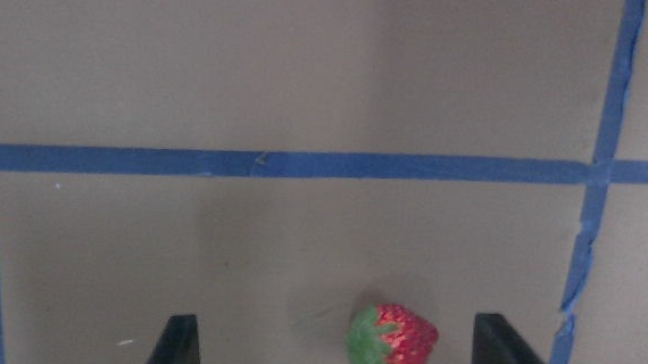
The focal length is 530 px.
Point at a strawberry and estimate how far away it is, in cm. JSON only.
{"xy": [392, 340], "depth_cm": 19.8}
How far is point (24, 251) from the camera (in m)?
0.20
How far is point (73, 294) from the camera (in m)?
0.20
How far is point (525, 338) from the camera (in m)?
0.23
